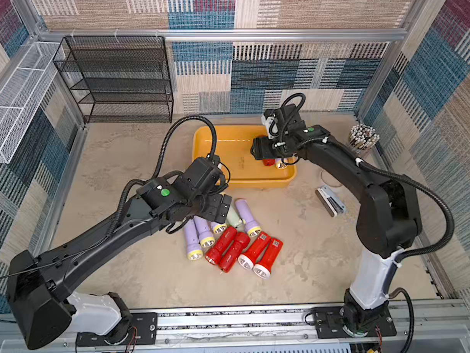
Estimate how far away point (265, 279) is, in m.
0.815
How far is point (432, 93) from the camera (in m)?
0.861
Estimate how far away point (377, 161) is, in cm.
113.0
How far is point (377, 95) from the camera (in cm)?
114.6
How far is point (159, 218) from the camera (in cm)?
49.7
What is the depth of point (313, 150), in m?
0.646
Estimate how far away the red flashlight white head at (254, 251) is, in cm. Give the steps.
Edge pixels: (242, 267), (266, 235)
Real span ≈ 11.7 cm
Span in pixels = √((266 - 242)² + (267 - 235)²) = 40 px
Focal length ≈ 290 px
Distance from the camera = focal length × real span / span in pixels = 290 × 11.7 / 40 = 84.8 cm
